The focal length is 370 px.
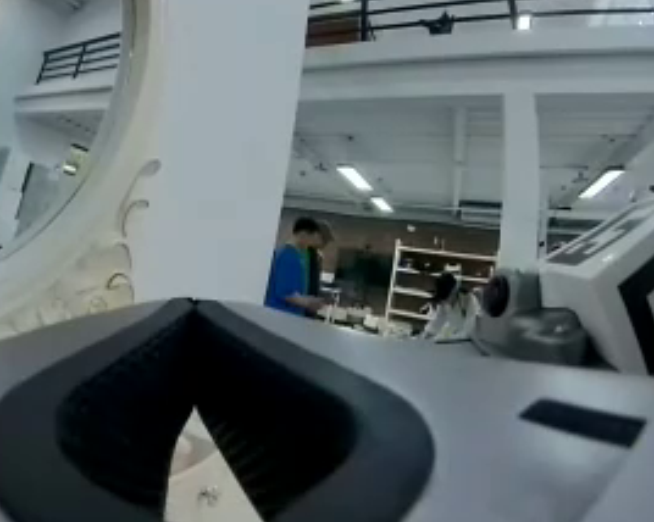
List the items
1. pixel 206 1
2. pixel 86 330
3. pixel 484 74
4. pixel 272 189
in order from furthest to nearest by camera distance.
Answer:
pixel 484 74 > pixel 272 189 > pixel 206 1 > pixel 86 330

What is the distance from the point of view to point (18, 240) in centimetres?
32.4

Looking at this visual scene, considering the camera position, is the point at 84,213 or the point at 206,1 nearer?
the point at 84,213

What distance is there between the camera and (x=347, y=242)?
22.522ft

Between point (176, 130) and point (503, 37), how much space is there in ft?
9.827

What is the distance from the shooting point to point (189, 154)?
1.843 feet

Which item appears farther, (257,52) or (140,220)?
(257,52)

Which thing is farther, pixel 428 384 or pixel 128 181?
pixel 128 181

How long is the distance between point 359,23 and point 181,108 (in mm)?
3313

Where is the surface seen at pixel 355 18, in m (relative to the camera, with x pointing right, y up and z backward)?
(0.420, 2.303, -3.184)

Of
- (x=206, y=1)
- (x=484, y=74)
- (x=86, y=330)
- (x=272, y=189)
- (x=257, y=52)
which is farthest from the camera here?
(x=484, y=74)

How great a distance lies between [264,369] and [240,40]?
74.9cm

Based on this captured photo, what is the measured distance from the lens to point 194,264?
2.151ft

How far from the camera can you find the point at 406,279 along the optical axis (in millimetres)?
6995

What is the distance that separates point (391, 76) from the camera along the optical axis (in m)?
2.861

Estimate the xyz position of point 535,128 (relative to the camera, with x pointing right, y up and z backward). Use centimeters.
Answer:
(149.2, 79.8, -248.2)

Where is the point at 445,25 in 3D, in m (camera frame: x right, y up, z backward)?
(1.316, 2.160, -3.237)

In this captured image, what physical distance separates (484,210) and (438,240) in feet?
3.037

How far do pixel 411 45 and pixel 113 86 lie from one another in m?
2.965

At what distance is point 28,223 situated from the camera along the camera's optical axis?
1.099 feet

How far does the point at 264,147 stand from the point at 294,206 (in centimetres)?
533.4

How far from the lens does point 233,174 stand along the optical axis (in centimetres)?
73.2

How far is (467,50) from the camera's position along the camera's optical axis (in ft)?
8.595
